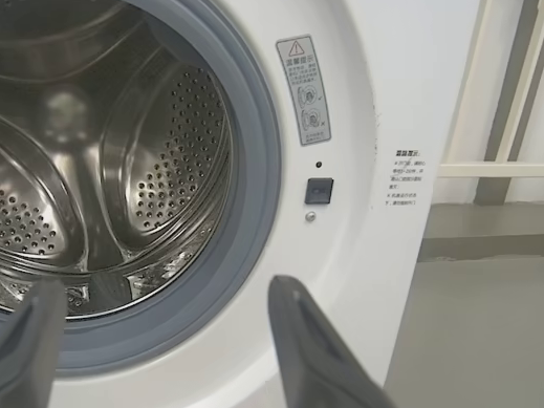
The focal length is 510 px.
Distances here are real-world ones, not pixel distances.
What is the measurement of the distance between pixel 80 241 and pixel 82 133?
6.80 inches

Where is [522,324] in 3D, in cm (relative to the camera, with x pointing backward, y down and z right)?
(-129.7, 28.5, 57.4)

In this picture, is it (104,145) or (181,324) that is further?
(104,145)

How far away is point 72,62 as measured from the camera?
671 millimetres

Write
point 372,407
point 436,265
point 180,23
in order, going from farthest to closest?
point 436,265 → point 180,23 → point 372,407

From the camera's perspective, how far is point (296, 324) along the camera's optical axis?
0.09 meters

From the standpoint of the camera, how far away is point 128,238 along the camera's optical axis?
78.0cm

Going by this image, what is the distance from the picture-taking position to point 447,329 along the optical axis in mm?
1229

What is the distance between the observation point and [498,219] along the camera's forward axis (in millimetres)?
1801

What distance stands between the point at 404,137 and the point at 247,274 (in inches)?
6.67

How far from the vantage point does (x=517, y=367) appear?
1.12m

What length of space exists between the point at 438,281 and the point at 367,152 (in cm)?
111.6

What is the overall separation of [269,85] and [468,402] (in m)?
0.81

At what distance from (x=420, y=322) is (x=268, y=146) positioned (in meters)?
0.94

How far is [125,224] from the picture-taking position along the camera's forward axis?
77.1 cm

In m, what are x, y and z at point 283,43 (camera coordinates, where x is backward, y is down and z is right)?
(-0.399, -0.118, 0.007)

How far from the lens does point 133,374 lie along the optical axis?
1.471 feet

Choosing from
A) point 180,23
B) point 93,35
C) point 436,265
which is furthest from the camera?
point 436,265

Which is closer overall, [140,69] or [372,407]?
[372,407]

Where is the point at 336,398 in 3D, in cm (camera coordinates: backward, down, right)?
(-7.7, 2.9, 1.0)

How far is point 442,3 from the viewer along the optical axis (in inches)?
16.35

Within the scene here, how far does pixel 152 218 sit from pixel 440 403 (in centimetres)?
62.2

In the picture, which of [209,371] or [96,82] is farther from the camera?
[96,82]
